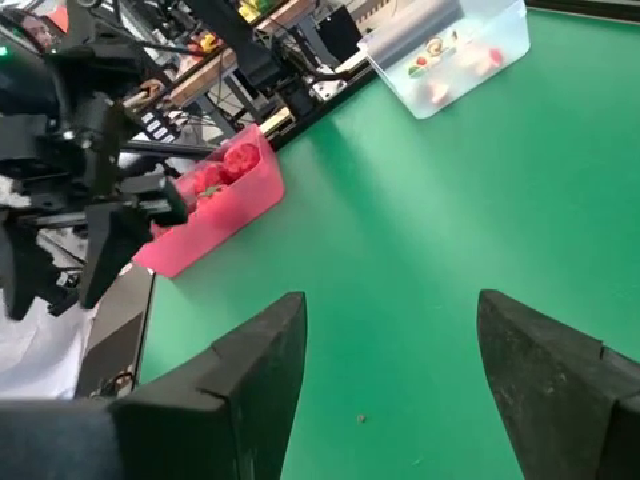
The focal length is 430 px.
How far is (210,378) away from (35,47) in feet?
1.39

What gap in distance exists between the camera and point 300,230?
0.58 m

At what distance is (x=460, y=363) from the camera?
319 millimetres

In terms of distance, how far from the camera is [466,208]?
424 mm

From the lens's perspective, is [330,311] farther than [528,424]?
Yes

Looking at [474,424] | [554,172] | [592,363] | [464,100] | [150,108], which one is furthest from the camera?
[150,108]

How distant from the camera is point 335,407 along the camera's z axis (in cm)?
36.0

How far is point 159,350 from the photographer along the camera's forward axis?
58.6 cm

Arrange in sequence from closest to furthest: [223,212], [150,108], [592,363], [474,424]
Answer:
[592,363] < [474,424] < [223,212] < [150,108]

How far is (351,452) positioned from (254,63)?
0.59m

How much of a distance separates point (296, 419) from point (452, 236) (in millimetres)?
218

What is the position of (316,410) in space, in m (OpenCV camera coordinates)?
(-0.002, 0.144, 0.370)

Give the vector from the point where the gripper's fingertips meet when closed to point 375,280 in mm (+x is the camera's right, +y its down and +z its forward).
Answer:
(36, 22, 325)

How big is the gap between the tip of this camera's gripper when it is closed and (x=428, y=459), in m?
0.23

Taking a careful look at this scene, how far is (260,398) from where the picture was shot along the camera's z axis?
0.07 meters

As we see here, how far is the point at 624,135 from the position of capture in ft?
1.20

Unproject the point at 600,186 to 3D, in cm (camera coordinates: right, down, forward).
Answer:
(23.4, -4.5, 34.5)

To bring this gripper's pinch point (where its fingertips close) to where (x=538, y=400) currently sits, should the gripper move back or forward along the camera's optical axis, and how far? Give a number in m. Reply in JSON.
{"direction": "back", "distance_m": 0.032}

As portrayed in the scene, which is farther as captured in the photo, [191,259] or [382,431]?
[191,259]

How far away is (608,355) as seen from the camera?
0.228 feet

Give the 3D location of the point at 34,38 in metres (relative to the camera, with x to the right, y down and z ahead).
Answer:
(-0.238, -0.169, 0.381)

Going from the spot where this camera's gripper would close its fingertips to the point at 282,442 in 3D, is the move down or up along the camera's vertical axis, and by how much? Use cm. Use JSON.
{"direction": "down", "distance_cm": 2.1}

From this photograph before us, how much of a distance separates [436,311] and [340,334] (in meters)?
0.10

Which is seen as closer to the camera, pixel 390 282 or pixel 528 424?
pixel 528 424

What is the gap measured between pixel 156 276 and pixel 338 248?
0.39m

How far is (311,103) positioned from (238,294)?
40.4 cm

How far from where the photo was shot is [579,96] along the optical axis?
16.98 inches
